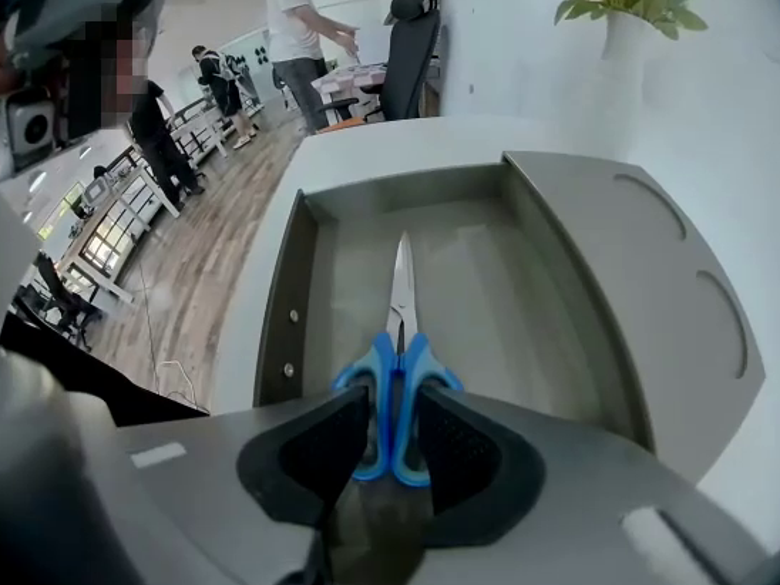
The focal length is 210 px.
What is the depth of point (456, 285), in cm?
14.4
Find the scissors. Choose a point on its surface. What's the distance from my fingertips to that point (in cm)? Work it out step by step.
Where the fingertips would meet: at (386, 384), depth ≈ 10.7 cm
Scissors: at (389, 356), depth ≈ 11.3 cm
Forward = object depth - fingertip depth = 11.3 - 10.7 = 0.6 cm
Right of the fingertips ≈ 0.1 cm
Down from the fingertips ≈ -1.3 cm
Total distance = √(forward² + right² + down²) = √(0.6² + 0.1² + (-1.3)²) = 1.4 cm
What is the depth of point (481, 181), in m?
0.17
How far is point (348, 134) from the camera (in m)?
0.32
